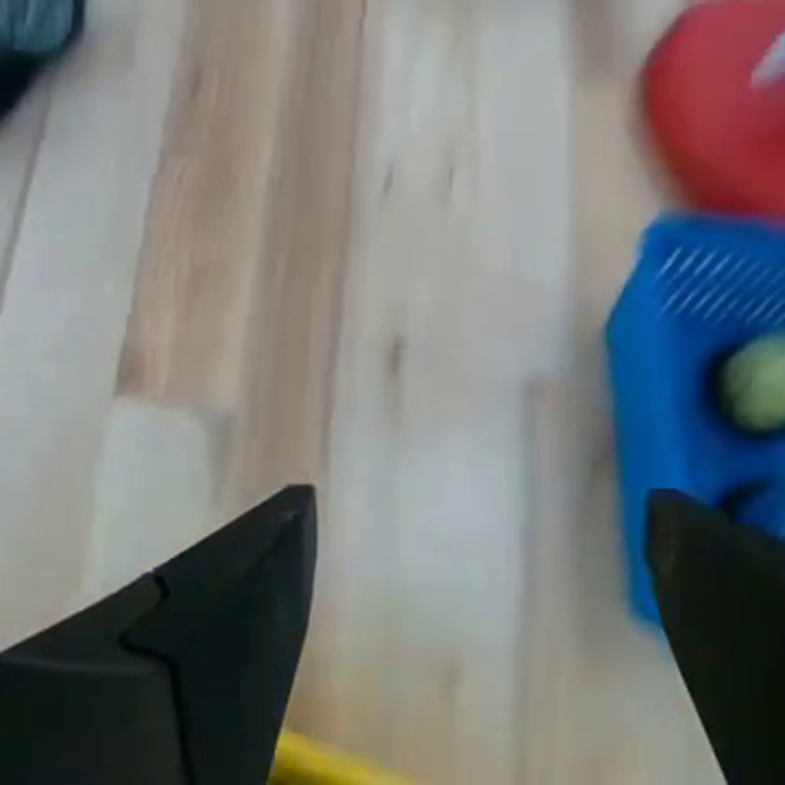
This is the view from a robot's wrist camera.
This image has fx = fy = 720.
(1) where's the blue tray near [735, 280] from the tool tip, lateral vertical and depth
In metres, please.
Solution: right: 0.115, then up: 0.000, then forward: 0.181
